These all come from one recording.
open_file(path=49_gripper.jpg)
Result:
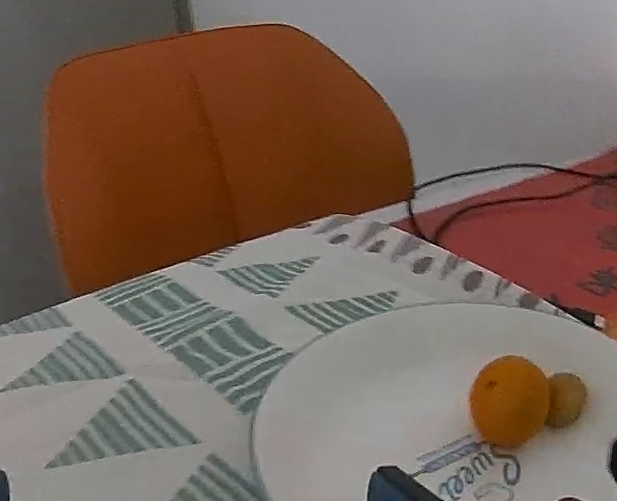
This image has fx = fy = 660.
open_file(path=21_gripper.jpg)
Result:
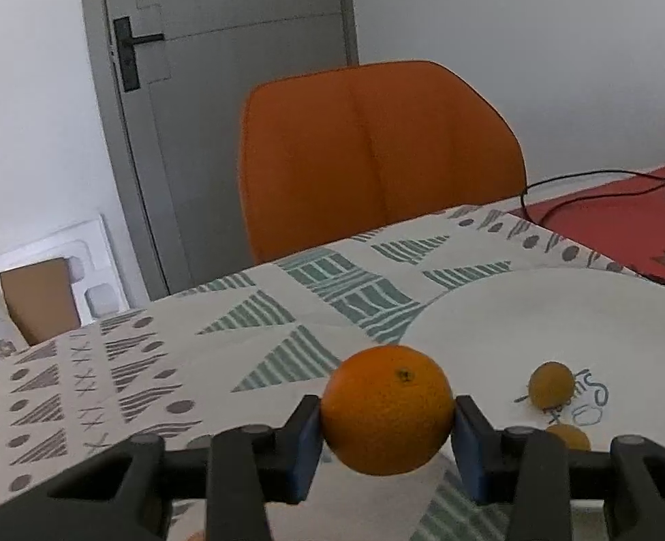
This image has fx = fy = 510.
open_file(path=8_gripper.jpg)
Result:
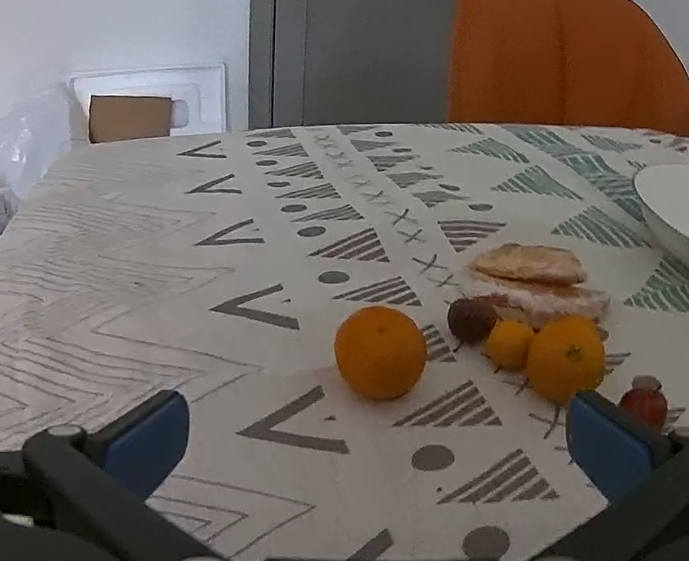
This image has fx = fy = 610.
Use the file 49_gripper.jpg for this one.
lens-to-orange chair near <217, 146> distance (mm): 799
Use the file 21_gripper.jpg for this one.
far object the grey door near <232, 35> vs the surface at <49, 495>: grey door near <232, 35>
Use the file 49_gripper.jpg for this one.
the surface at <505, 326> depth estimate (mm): 350
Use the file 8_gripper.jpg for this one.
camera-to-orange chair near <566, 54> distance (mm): 893
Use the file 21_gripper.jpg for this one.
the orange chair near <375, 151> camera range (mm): 792
